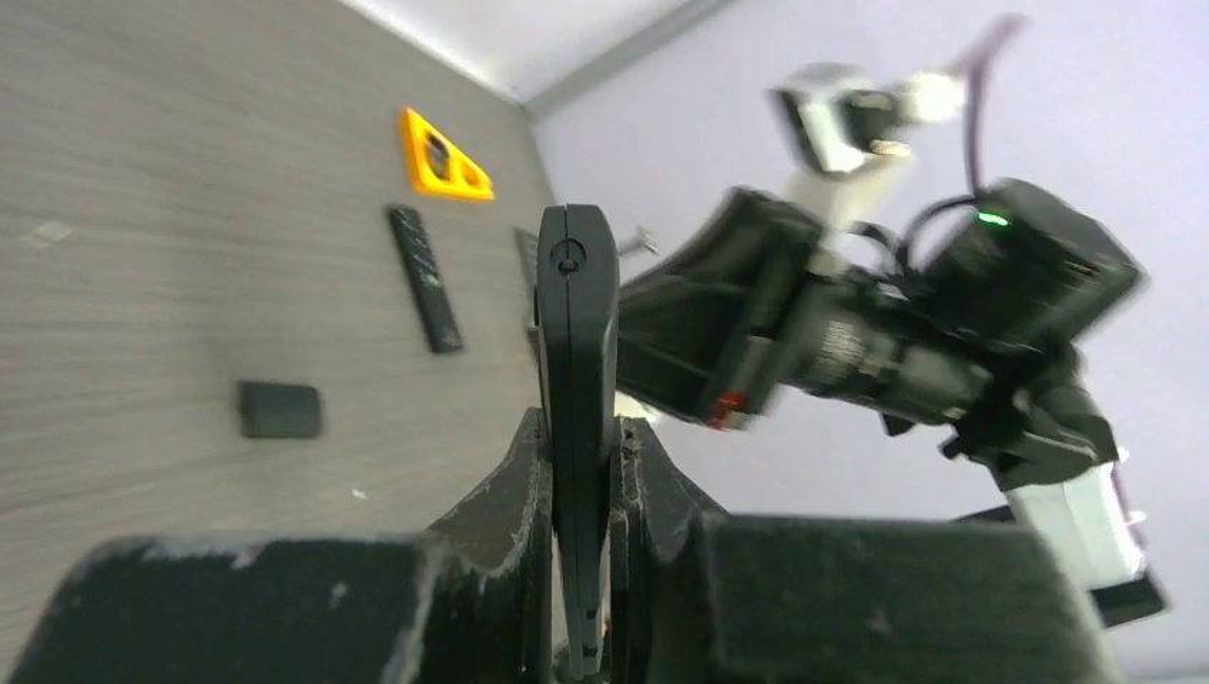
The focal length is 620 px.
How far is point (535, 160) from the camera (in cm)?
95.4
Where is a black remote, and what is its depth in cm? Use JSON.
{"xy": [409, 231], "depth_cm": 59.3}
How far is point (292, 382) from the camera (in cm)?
43.4
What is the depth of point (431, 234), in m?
0.644
